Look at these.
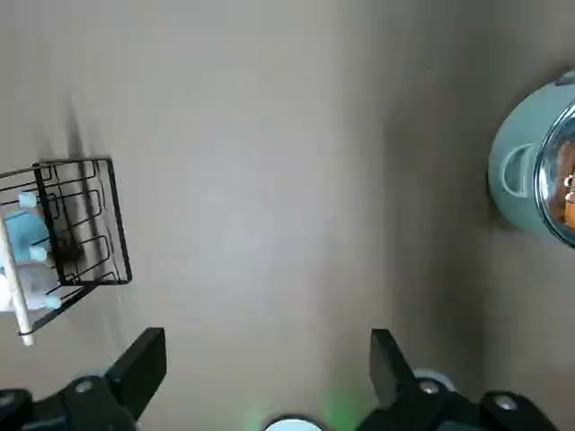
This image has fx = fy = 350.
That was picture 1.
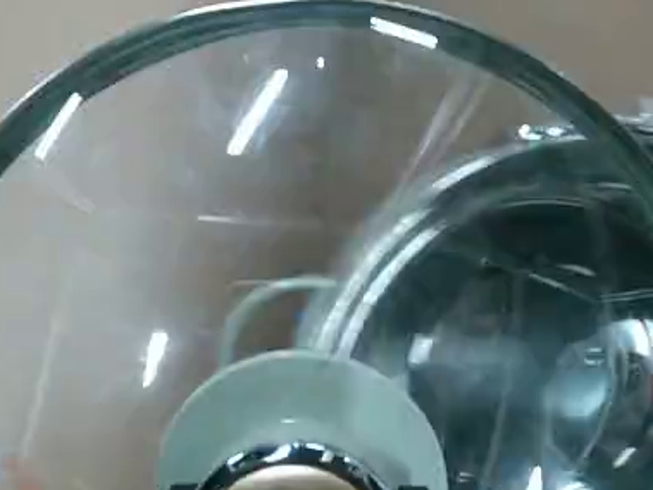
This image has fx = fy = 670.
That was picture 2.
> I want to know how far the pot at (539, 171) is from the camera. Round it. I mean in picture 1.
around 0.44 m
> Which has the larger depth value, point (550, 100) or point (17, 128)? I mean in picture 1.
point (17, 128)
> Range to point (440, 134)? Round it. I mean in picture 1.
around 0.56 m
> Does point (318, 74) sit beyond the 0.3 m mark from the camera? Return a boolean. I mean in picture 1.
true
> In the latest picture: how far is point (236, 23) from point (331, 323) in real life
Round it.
around 0.10 m
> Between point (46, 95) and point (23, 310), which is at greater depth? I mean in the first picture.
point (46, 95)
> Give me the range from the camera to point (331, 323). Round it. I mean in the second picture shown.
around 0.23 m
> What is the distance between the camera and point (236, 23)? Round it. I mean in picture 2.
around 0.18 m
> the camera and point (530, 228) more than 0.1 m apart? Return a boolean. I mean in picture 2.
true
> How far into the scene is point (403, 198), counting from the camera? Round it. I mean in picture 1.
around 0.59 m
